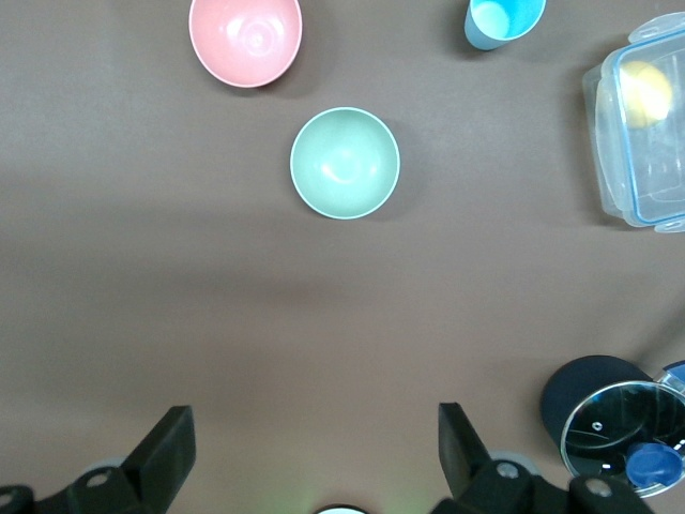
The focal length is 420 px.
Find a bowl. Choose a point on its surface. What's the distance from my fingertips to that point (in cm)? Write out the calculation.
Where the fingertips would meet: pixel (317, 409), depth ≈ 16.4 cm
Bowl: pixel (346, 154), depth ≈ 55.2 cm
Ahead = object depth − fingertip depth = 55.2 − 16.4 = 38.8 cm
Right of the fingertips ≈ 1.2 cm
Down from the fingertips ≈ -19.8 cm
Distance = √(ahead² + right² + down²) = √(38.8² + 1.2² + (-19.8)²) = 43.6 cm
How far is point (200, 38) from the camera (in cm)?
50.5
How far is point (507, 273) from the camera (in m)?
0.578
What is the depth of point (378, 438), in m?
0.656
